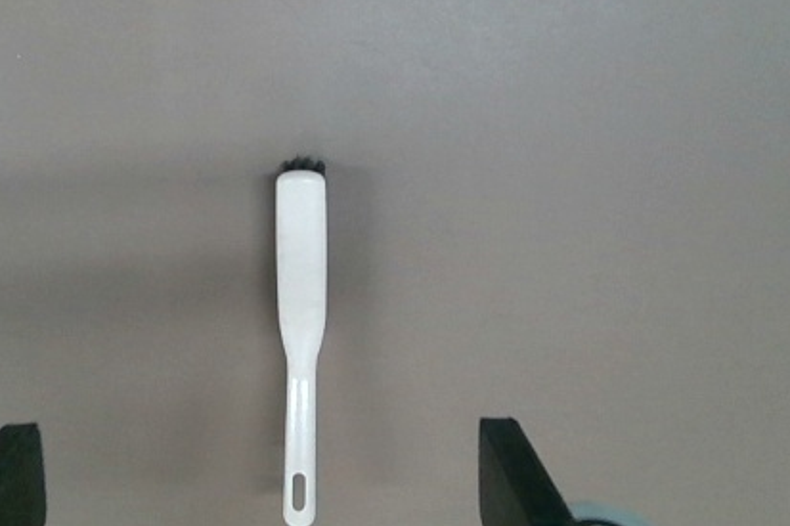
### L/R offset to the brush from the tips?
Right by 0.6 cm.

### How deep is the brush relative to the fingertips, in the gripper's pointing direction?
About 41.7 cm.

